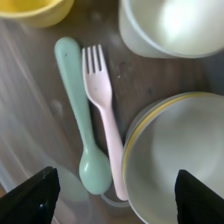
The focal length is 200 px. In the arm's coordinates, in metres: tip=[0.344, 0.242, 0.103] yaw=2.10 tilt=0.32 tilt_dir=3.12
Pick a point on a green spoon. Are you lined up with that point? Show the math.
Green spoon: pixel (82, 124)
Where the gripper would land: (95, 127)
Error right in the image ~ -0.014 m
Error up in the image ~ 0.004 m
Image right, in the arm's axes = (cos(yaw), sin(yaw)) = (cos(2.10), sin(2.10)) = (-0.505, 0.863)
Image up, in the arm's axes = (-sin(yaw), cos(yaw)) = (-0.863, -0.505)
Move = error right * image right + error up * image up = -0.014 * (-0.505, 0.863) + 0.004 * (-0.863, -0.505) = (0.004, -0.014) m
Target = tip + move = (0.344, 0.242) + (0.004, -0.014) = (0.348, 0.228) m
Distance to move = sqrt(0.004**2 + (-0.014)**2) = 0.015 m
Lined up (within 0.02 m)? 0.015 < 0.02, so yes
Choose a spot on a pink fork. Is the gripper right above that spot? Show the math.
Pink fork: pixel (103, 118)
Where the gripper would land: (95, 127)
Error right in the image ~ 0.007 m
Error up in the image ~ 0.011 m
Image right, in the arm's axes = (cos(yaw), sin(yaw)) = (cos(2.10), sin(2.10)) = (-0.505, 0.863)
Image up, in the arm's axes = (-sin(yaw), cos(yaw)) = (-0.863, -0.505)
Move = error right * image right + error up * image up = 0.007 * (-0.505, 0.863) + 0.011 * (-0.863, -0.505) = (-0.013, 0.000) m
Target = tip + move = (0.344, 0.242) + (-0.013, 0.000) = (0.331, 0.242) m
Distance to move = sqrt((-0.013)**2 + 0.000**2) = 0.013 m
Lined up (within 0.02 m)? 0.013 < 0.02, so yes
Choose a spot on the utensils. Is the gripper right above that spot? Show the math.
Utensils: pixel (114, 154)
Where the gripper would land: (95, 127)
Error right in the image ~ 0.016 m
Error up in the image ~ -0.023 m
Image right, in the arm's axes = (cos(yaw), sin(yaw)) = (cos(2.10), sin(2.10)) = (-0.505, 0.863)
Image up, in the arm's axes = (-sin(yaw), cos(yaw)) = (-0.863, -0.505)
Move = error right * image right + error up * image up = 0.016 * (-0.505, 0.863) + (-0.023) * (-0.863, -0.505) = (0.012, 0.025) m
Target = tip + move = (0.344, 0.242) + (0.012, 0.025) = (0.356, 0.267) m
Distance to move = sqrt(0.012**2 + 0.025**2) = 0.028 m
Lined up (within 0.02 m)? 0.028 >= 0.02, so no
